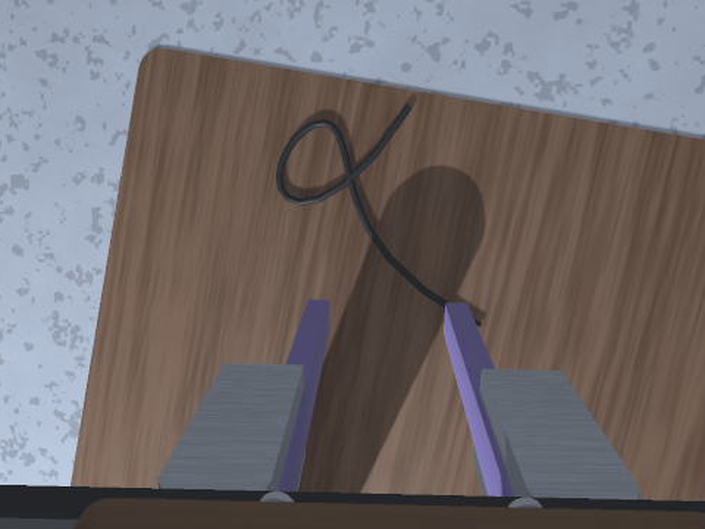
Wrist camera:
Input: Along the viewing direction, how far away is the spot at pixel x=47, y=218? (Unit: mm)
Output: 373 millimeters
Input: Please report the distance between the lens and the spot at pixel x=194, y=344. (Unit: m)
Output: 0.354 meters
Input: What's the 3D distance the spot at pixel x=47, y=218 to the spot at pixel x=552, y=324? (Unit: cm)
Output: 36.1 centimeters
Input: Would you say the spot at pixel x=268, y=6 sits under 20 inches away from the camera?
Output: yes
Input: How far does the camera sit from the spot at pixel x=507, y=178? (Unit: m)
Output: 0.307 meters
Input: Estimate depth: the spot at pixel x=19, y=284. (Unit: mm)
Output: 381 millimeters
